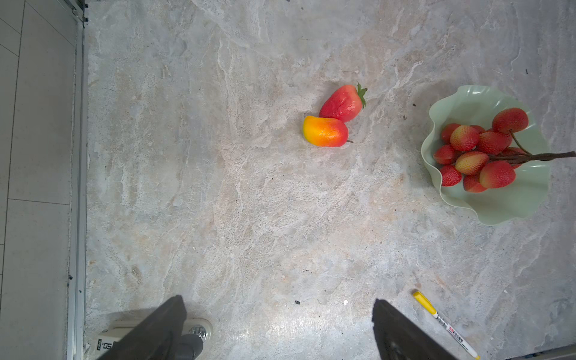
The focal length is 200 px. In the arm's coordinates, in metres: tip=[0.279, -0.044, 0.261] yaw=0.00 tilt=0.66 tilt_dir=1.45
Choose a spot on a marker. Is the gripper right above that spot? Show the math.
Marker: at (418, 295)
Where the gripper would land: (264, 249)
Offset right in the picture ≈ 0.271 m
Offset up in the picture ≈ -0.078 m
Picture right, in the arm's axes = (cos(yaw), sin(yaw)) = (cos(0.00), sin(0.00)) = (1.000, 0.000)
Picture up, in the arm's axes = (-sin(yaw), cos(yaw)) = (0.000, 1.000)
Move = offset right × picture right + offset up × picture up = 0.271 × (1.000, 0.000) + (-0.078) × (0.000, 1.000) = (0.271, -0.078) m
New position = tip + move = (0.279, -0.044) + (0.271, -0.078) = (0.550, -0.122) m
Distance to move = √(0.271² + (-0.078)²) = 0.282 m
Lined up (within 0.02 m)? 0.282 ≥ 0.02, so no
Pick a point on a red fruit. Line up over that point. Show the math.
Red fruit: at (345, 104)
Where the gripper would land: (264, 249)
Offset right in the picture ≈ 0.138 m
Offset up in the picture ≈ 0.232 m
Picture right, in the arm's axes = (cos(yaw), sin(yaw)) = (cos(0.00), sin(0.00)) = (1.000, 0.000)
Picture up, in the arm's axes = (-sin(yaw), cos(yaw)) = (0.000, 1.000)
Move = offset right × picture right + offset up × picture up = 0.138 × (1.000, 0.000) + 0.232 × (0.000, 1.000) = (0.138, 0.232) m
New position = tip + move = (0.279, -0.044) + (0.138, 0.232) = (0.417, 0.188) m
Distance to move = √(0.138² + 0.232²) = 0.270 m
Lined up before the move (within 0.02 m)? 0.270 ≥ 0.02, so no
